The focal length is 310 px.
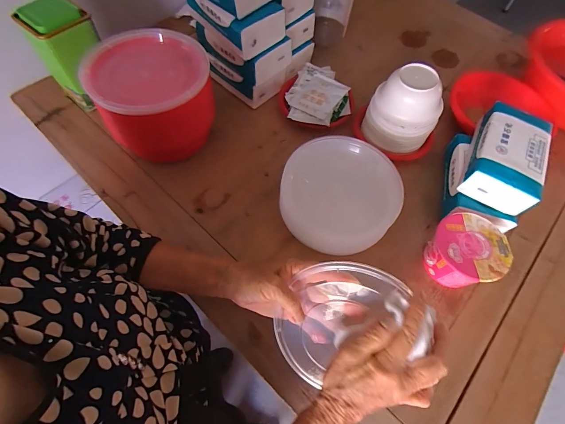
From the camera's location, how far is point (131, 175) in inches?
20.93

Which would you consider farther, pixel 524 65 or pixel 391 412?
pixel 524 65

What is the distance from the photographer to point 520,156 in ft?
1.446

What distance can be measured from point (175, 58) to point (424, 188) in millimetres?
457

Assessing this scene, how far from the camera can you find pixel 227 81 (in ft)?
2.039

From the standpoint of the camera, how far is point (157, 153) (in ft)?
1.642

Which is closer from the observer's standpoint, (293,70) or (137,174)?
(137,174)

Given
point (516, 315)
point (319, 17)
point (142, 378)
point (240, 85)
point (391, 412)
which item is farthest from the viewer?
point (319, 17)

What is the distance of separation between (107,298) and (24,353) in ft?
0.321

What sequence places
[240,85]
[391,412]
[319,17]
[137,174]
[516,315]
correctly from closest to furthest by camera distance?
[391,412] → [516,315] → [137,174] → [240,85] → [319,17]

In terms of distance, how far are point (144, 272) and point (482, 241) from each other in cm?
43.8

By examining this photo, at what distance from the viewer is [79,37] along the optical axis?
0.532 metres

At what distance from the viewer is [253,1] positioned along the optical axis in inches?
18.32

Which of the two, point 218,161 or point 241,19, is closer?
point 241,19

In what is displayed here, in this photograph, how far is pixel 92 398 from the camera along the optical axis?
220mm

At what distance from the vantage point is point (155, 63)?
1.585 ft

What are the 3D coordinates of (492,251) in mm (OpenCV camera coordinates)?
(281, 53, 420)

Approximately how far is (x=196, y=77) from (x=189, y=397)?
42.5cm

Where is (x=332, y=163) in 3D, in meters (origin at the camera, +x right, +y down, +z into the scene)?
(0.075, -0.073, 0.474)

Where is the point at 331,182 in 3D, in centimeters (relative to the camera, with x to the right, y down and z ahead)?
(7.2, -4.3, 46.4)

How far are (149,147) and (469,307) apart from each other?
53.0 cm

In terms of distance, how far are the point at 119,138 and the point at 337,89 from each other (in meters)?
0.390

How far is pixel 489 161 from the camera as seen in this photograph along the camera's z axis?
1.434ft
